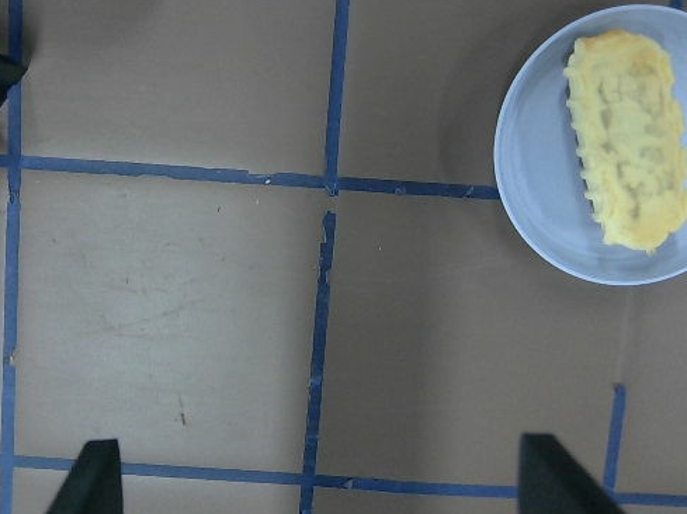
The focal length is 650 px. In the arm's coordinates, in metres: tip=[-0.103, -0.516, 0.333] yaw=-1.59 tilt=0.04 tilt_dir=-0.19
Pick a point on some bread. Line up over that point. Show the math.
Bread: at (627, 111)
Going straight down, the gripper lands at: (280, 261)
Error right in the picture: about 0.234 m
Error up in the picture: about 0.105 m
Picture right, in the arm's axes = (cos(yaw), sin(yaw)) = (cos(-1.59), sin(-1.59)) = (-0.019, -1.000)
Picture up, in the arm's axes = (-sin(yaw), cos(yaw)) = (1.000, -0.019)
Move = error right * picture right + error up * picture up = 0.234 * (-0.019, -1.000) + 0.105 * (1.000, -0.019) = (0.101, -0.236) m
Goal = tip + move = (-0.103, -0.516) + (0.101, -0.236) = (-0.002, -0.752) m
Distance to move = sqrt(0.101^2 + (-0.236)^2) = 0.257 m
Already lined up (within 0.02 m)? 0.257 >= 0.02, so no
